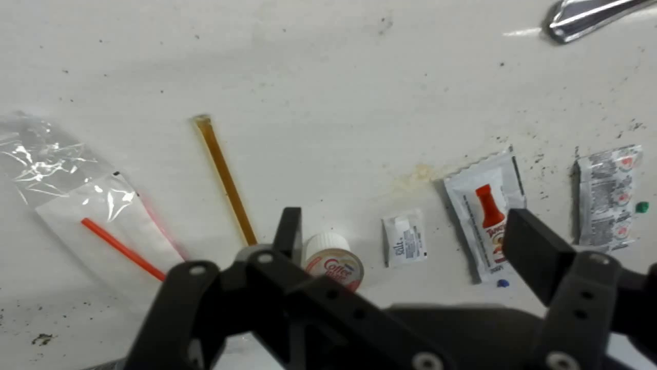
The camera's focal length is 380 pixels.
Prompt: Tell me the distance from the viewpoint to the thin amber stick seen at 226,181. Report lengths in cm.
Response: It's about 21.4 cm away.

Prompt: Estimate depth: the grey-and-white printed packet seen at 608,197. Report lengths in cm.
Response: I'd estimate 23.3 cm.

Prompt: camera to the red-printed lid seen at 336,267 distance pls
Report lengths in cm.
Response: Estimated at 21.1 cm.

Prompt: The spot at pixel 59,157 and the red bottle seen at 490,211: which of them is farther from the lens?
Response: Probably the red bottle seen at 490,211.

